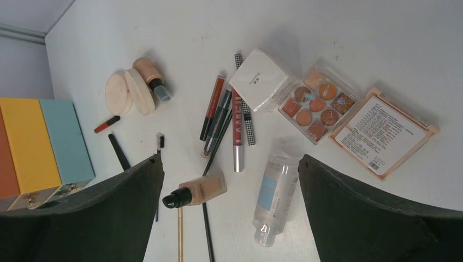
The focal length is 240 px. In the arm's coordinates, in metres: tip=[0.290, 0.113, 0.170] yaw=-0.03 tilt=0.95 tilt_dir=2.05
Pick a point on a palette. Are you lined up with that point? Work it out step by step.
Palette: at (317, 106)
Going straight down, the gripper lands at: (307, 134)
Error right in the image ≈ 0.010 m
Error up in the image ≈ 0.033 m
Image right, in the arm's axes = (cos(yaw), sin(yaw)) = (cos(-0.03), sin(-0.03)) = (1.000, -0.030)
Image up, in the arm's axes = (-sin(yaw), cos(yaw)) = (0.030, 1.000)
Move = error right × image right + error up × image up = 0.010 × (1.000, -0.030) + 0.033 × (0.030, 1.000) = (0.011, 0.033) m
Target = tip + move = (0.290, 0.113) + (0.011, 0.033) = (0.301, 0.146) m
Distance to move = √(0.011² + 0.033²) = 0.035 m
Lined up (within 0.02 m)? 0.035 ≥ 0.02, so no
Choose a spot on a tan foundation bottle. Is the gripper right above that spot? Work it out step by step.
Tan foundation bottle: at (198, 190)
Going straight down, the gripper lands at: (307, 134)
Error right in the image ≈ -0.128 m
Error up in the image ≈ -0.080 m
Image right, in the arm's axes = (cos(yaw), sin(yaw)) = (cos(-0.03), sin(-0.03)) = (1.000, -0.030)
Image up, in the arm's axes = (-sin(yaw), cos(yaw)) = (0.030, 1.000)
Move = error right × image right + error up × image up = -0.128 × (1.000, -0.030) + (-0.080) × (0.030, 1.000) = (-0.130, -0.076) m
Target = tip + move = (0.290, 0.113) + (-0.130, -0.076) = (0.160, 0.037) m
Distance to move = √((-0.130)² + (-0.076)²) = 0.151 m
Lined up (within 0.02 m)? 0.151 ≥ 0.02, so no
